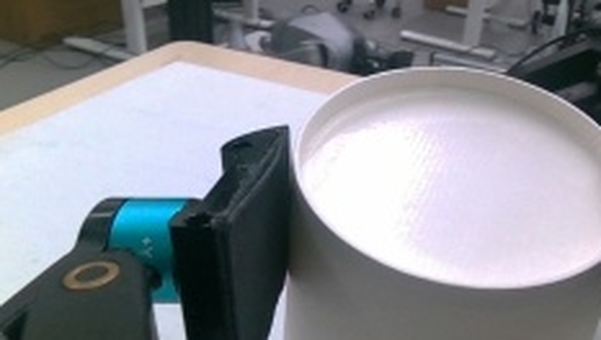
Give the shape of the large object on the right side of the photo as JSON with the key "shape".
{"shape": "cylinder"}
I wonder if the spot at 457,189 is further away from the camera than the spot at pixel 63,55. Answer yes or no.
no
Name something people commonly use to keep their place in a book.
A bookmark
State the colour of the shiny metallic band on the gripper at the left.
The band is teal blue.
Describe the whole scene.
A black gripper with a metallic part is next to a large white round container with a raised rim. They are in front of a pale tabletop with a wooden-looking edge. The background is a blurry room with table legs and other equipment on the floor.
